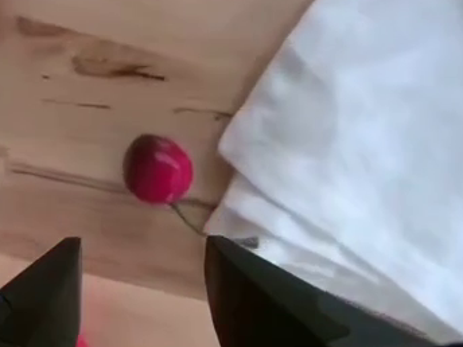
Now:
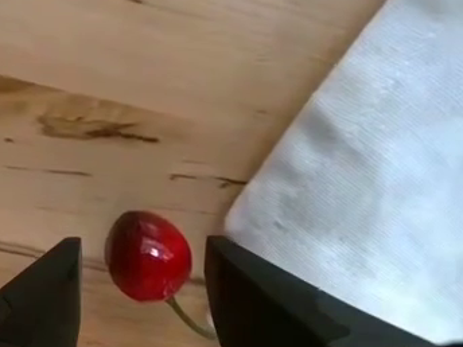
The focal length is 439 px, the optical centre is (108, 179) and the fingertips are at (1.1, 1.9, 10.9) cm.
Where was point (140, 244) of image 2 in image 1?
[151, 161]
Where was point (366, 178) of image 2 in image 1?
[327, 102]
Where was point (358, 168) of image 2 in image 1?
[321, 94]
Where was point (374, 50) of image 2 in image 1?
[332, 3]
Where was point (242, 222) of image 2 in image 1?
[232, 145]
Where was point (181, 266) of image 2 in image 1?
[184, 179]
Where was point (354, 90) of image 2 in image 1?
[317, 33]
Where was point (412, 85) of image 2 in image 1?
[359, 30]
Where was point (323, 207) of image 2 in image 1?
[294, 127]
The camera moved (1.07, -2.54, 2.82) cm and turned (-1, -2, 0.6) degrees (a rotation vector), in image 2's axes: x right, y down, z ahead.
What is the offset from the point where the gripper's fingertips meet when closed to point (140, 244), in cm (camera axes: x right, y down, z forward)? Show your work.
Match in image 1: (151, 161)
Lens distortion: small
Corrected for the turn = (151, 161) rotated by (1, 2, -0.6) degrees = (166, 153)
Disparity in y = 153 - 244 = -91 px
Pixels from centre = 153 - 179 = -26 px
Depth = (focal length * move down - pixels from centre * move ahead) / disparity = (439 * (-2.54) - (-26) * 2.82) / (-91) = (-1115.06 - (-73.32)) / (-91) = -1041.74 / (-91) = 11.4 cm
Right of the camera = (x - centre x) * depth / focal length = (140 - 108) * 11.4 / 439 = 0.8 cm
Down from the camera = (y - centre y) * depth / focal length = (244 - 179) * 11.4 / 439 = 1.7 cm
From the fingertips = (right, down, depth) - fingertips = (0.8, 1.7, 11.4) - (1.1, 1.9, 10.9) = (-0.3, -0.2, 0.5) cm
Between the fingers? maybe
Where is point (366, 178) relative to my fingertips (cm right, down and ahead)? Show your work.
Match in image 1: (327, 102)
Lens distortion: small
Corrected for the turn = (327, 102) rotated by (1, 2, -0.6) degrees = (346, 90)
Disparity in y = 90 - 178 = -88 px
Pixels from centre = 90 - 179 = -89 px
Depth = (focal length * move down - pixels from centre * move ahead) / disparity = (439 * (-2.54) - (-89) * 2.82) / (-88) = (-1115.06 - (-250.98)) / (-88) = -864.08 / (-88) = 9.8 cm
Right of the camera = (x - centre x) * depth / focal length = (366 - 108) * 9.8 / 439 = 5.8 cm
Down from the camera = (y - centre y) * depth / focal length = (178 - 179) * 9.8 / 439 = 0.0 cm
From the fingertips = (right, down, depth) - fingertips = (5.8, 0.0, 9.8) - (1.1, 1.9, 10.9) = (4.7, -1.9, -1.1) cm
Between the fingers? no
